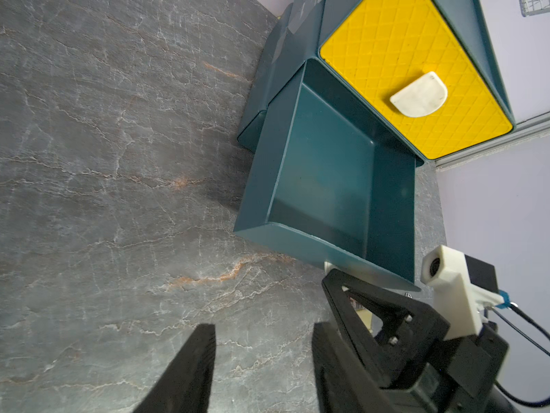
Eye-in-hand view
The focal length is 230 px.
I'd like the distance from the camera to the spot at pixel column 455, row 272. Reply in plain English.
The range from the camera to the spot at pixel column 455, row 272 is 19.2 cm.
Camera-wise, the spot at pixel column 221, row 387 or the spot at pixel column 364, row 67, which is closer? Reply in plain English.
The nearer to the camera, of the spot at pixel column 221, row 387 and the spot at pixel column 364, row 67, is the spot at pixel column 364, row 67.
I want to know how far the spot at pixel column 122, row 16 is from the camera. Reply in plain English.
From the lens, the spot at pixel column 122, row 16 is about 25.8 cm away.
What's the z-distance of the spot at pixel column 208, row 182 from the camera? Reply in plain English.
In camera coordinates, the spot at pixel column 208, row 182 has a depth of 27.7 cm.
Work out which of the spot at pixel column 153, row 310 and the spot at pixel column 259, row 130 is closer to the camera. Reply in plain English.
In the comparison between the spot at pixel column 153, row 310 and the spot at pixel column 259, row 130, the closer to the camera is the spot at pixel column 153, row 310.
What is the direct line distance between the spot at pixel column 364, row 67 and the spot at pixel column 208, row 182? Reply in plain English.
Straight-line distance, the spot at pixel column 364, row 67 to the spot at pixel column 208, row 182: 19.2 cm.
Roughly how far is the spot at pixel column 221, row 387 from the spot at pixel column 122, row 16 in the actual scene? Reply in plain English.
Between the spot at pixel column 221, row 387 and the spot at pixel column 122, row 16, the distance is 40.2 cm.
